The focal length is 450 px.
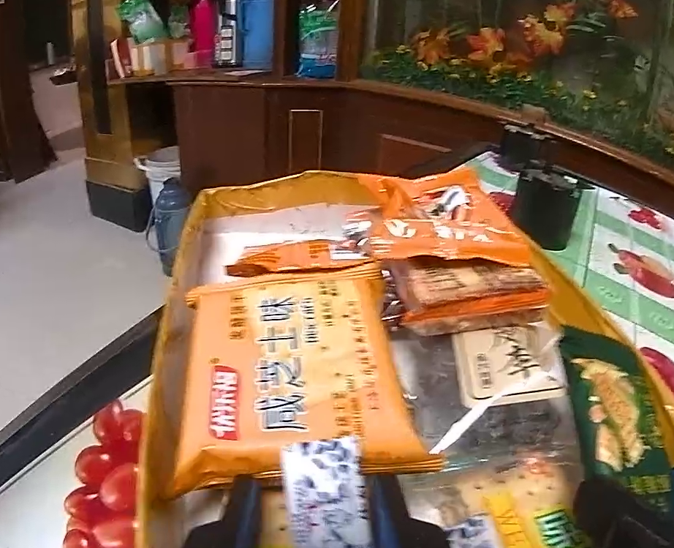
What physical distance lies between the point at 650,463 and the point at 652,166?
1.223 meters

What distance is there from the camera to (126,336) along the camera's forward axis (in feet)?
0.774

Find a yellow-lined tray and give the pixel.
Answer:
[175, 287]

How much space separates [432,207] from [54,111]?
14.063 ft

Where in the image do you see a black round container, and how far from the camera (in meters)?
[547, 207], 0.342 meters

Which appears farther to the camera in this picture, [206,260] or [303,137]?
[303,137]

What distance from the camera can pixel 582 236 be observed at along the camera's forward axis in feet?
1.299

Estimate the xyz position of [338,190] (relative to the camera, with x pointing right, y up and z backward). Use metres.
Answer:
(0.001, 0.053, -0.283)

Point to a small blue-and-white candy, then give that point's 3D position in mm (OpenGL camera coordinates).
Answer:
(328, 507), at (-2, -57, -100)

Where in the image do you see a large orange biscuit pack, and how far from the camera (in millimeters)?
[299, 375], 135 millimeters

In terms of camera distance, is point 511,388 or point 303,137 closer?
point 511,388

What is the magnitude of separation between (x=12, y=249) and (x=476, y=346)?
96.71 inches

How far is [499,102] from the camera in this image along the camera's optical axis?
1192mm

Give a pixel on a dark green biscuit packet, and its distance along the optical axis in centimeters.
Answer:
(621,412), 12.8 centimeters

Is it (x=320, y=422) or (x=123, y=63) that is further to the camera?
(x=123, y=63)

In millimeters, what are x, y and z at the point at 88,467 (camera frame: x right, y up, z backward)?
(-92, -67, -136)

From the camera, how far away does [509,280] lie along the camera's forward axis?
0.169 meters

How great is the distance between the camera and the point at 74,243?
1941 millimetres

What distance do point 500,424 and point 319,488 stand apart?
0.072 metres

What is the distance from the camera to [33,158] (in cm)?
292.2

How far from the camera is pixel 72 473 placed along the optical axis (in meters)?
0.131

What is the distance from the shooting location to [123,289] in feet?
5.269
